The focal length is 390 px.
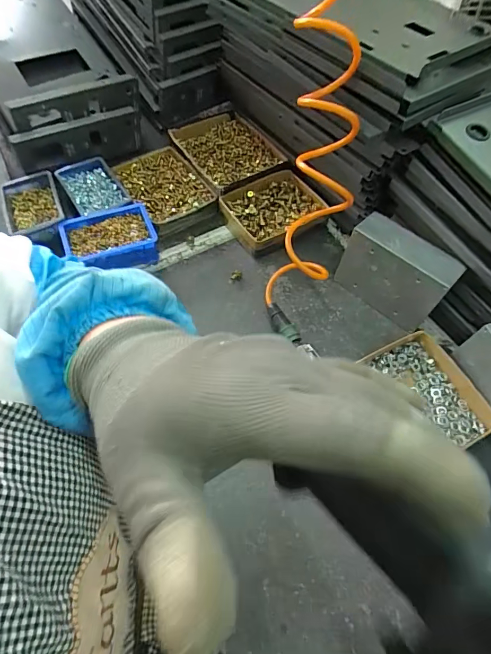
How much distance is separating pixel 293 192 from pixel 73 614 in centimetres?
72.6

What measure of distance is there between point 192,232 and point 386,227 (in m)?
0.34

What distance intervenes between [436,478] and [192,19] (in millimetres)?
912

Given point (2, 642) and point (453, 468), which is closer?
point (453, 468)

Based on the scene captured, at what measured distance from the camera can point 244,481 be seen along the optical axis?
50.5cm

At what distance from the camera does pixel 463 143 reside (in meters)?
0.51

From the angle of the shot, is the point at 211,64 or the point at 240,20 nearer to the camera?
the point at 240,20

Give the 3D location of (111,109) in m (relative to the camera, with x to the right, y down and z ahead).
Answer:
(-0.262, -0.423, 0.763)

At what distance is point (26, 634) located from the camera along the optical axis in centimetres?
16.8

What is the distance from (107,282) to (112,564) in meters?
0.18

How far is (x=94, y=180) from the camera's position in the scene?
75.2 cm

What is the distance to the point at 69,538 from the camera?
0.21 meters

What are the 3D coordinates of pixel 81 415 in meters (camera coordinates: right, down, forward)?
(-0.095, 0.051, 0.222)

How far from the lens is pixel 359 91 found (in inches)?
21.17

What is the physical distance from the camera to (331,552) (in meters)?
0.47

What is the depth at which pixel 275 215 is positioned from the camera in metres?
0.74

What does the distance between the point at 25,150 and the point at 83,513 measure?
75.1cm

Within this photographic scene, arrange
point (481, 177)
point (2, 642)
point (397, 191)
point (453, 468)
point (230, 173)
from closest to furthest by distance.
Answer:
point (453, 468) < point (2, 642) < point (481, 177) < point (397, 191) < point (230, 173)

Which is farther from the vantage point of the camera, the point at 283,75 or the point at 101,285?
the point at 283,75

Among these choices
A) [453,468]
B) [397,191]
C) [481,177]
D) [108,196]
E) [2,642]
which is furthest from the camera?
[108,196]

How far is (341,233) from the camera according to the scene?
757mm

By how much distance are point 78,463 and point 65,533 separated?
3.7 cm

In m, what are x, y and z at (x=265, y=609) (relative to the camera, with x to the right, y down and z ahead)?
(0.023, 0.325, 0.443)
